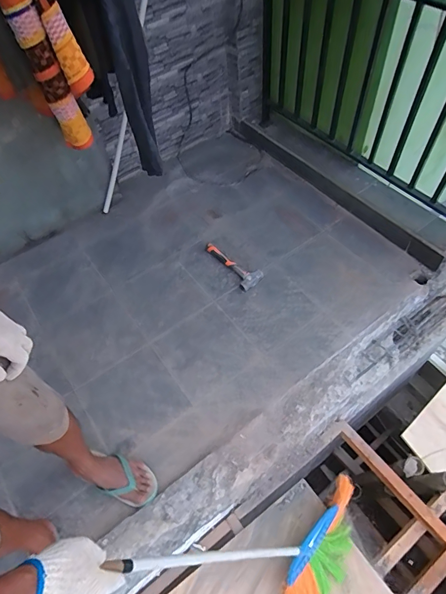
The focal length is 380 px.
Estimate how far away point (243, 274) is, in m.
1.528
